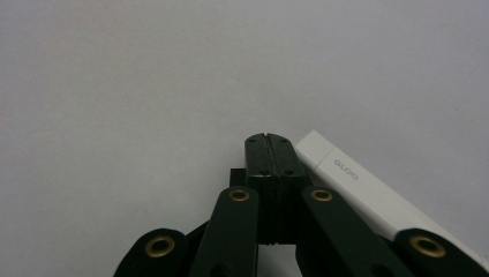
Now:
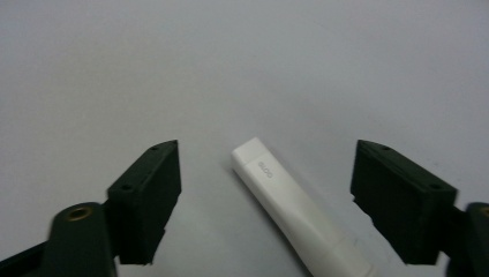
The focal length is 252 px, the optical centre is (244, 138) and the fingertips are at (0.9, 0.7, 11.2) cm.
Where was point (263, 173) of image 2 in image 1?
[346, 174]
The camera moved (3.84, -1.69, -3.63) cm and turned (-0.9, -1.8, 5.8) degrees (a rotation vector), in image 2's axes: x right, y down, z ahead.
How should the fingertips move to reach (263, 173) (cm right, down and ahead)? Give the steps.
Match in image 1: (346, 174)
Lens distortion: small
With the camera's turn undone = (346, 174) rotated by (0.9, 1.8, -5.8) degrees = (358, 159)
Disparity in x = 358 - 263 = 95 px
Pixels from centre = 358 - 244 = 114 px
Depth = (focal length · move right - pixels from centre · move ahead) / disparity = (252 · 3.84 - 114 · (-3.63)) / 95 = (967.68 - (-413.82)) / 95 = 1381.5 / 95 = 14.5 cm
Right of the camera = (x - centre x) · depth / focal length = (263 - 244) · 14.5 / 252 = 1.1 cm
Down from the camera = (y - centre y) · depth / focal length = (173 - 138) · 14.5 / 252 = 2.0 cm
Offset = (right, down, depth) - fingertips = (1.1, 2.0, 14.5) - (0.9, 0.7, 11.2) = (0.2, 1.3, 3.3) cm
Between the fingers? no
